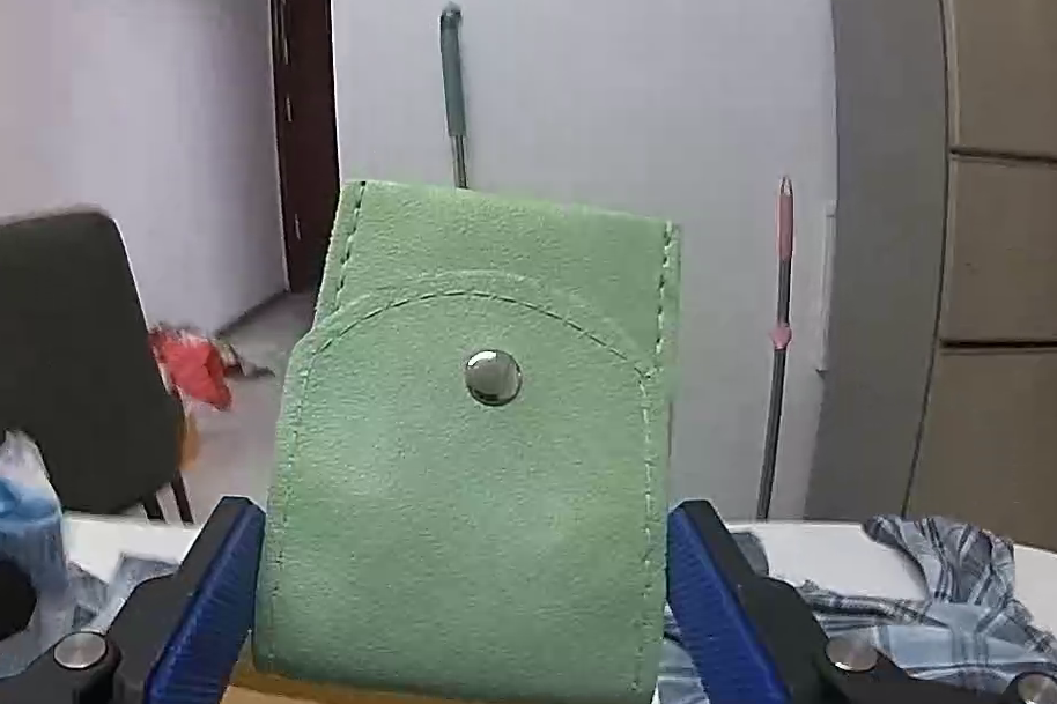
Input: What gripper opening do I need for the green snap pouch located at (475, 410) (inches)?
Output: 2.6 in.
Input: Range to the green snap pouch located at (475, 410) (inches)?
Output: 4.8 in.
